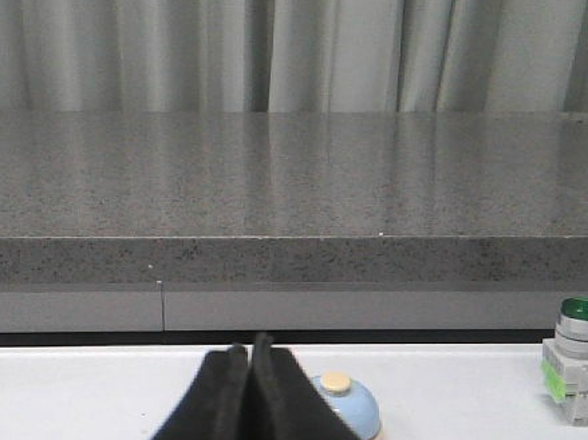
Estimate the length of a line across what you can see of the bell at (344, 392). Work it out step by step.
Actual size ≈ 4.9 cm
Endpoints: (324, 371), (379, 430)
Size in the image = √((379 − 324)² + (430 − 371)²) = 81 px
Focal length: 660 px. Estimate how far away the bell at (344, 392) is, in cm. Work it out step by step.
Depth = focal length × actual size ÷ size in the image = 660 × 4.9 ÷ 81 = 39.9 cm
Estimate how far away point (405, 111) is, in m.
1.082
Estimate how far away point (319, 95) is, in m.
1.110
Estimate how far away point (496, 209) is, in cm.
57.1
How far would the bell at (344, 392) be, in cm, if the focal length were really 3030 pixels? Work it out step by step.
Depth = focal length × actual size ÷ size in the image = 3030 × 4.9 ÷ 81 = 183.3 cm
